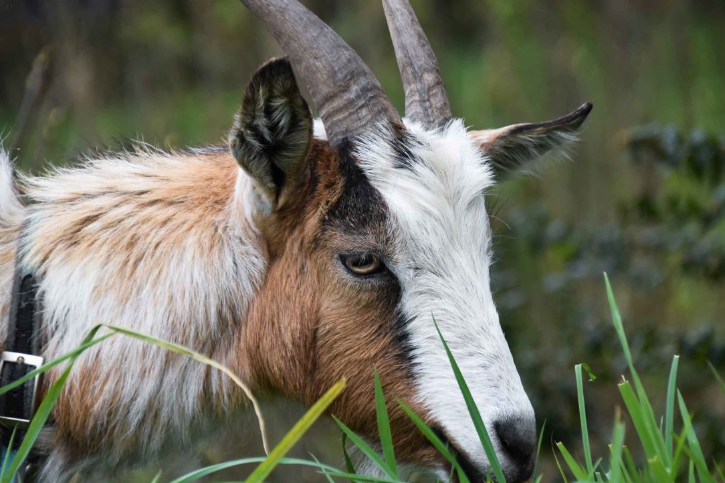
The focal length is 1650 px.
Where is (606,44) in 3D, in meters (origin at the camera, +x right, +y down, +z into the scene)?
(2.41, -1.94, 16.28)

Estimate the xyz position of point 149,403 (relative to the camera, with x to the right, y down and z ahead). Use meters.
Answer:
(-0.81, 0.61, 6.23)

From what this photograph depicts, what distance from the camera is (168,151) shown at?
7512 mm

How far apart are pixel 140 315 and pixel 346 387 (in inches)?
32.9

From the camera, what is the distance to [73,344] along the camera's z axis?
20.0 feet

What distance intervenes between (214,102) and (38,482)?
1630 cm

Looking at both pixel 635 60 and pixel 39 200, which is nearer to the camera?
pixel 39 200

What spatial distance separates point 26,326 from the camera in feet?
20.1

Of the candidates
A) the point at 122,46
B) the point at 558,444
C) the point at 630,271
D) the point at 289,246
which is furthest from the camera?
the point at 122,46

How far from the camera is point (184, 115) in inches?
892

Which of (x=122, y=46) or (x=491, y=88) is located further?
(x=122, y=46)

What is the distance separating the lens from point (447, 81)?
65.6 feet

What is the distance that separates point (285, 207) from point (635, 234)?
7.34 meters

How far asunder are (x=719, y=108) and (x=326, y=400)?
11.2m

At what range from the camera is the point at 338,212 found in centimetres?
603

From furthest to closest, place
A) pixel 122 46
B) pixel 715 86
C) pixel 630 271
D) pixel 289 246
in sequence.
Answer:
pixel 122 46 > pixel 715 86 > pixel 630 271 > pixel 289 246

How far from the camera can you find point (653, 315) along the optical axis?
14.5m

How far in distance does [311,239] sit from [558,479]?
17.0ft

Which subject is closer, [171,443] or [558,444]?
[558,444]

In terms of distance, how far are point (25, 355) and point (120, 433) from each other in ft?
1.84

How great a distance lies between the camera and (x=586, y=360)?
1257 cm

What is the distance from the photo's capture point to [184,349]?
476cm

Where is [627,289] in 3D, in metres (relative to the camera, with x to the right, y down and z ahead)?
(2.31, 0.42, 14.37)
